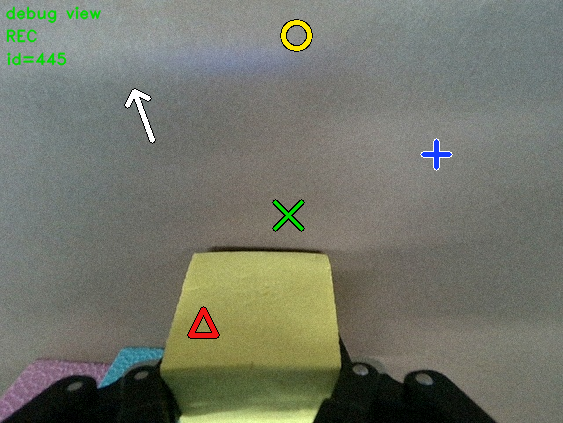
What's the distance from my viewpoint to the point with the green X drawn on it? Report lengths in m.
0.154 metres

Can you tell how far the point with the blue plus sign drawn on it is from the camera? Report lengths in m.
0.137 metres

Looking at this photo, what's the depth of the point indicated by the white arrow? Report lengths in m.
0.135 metres

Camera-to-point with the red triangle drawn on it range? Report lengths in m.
0.122 metres

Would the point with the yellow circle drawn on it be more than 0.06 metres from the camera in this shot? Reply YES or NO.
YES

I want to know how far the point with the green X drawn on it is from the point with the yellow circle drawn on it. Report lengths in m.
0.072 metres

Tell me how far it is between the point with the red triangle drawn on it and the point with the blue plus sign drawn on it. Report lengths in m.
0.112 metres

